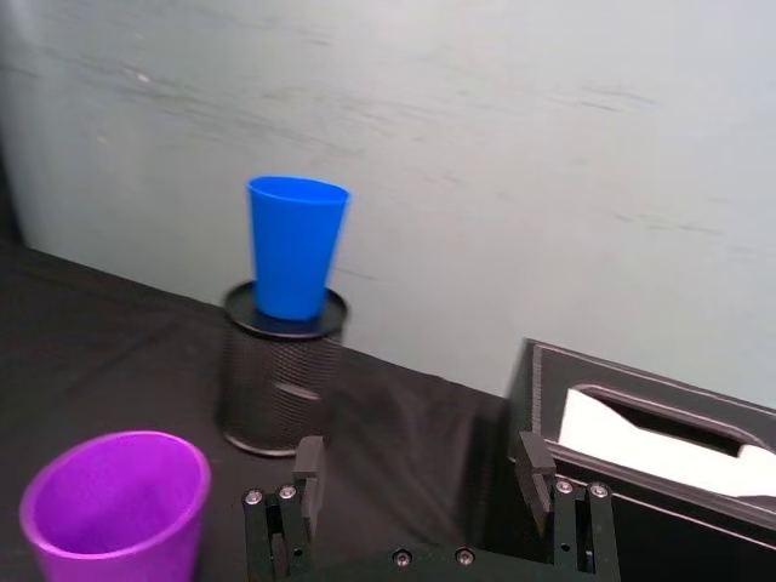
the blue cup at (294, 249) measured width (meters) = 0.050
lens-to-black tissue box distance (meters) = 0.257
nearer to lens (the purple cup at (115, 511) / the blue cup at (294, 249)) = purple cup
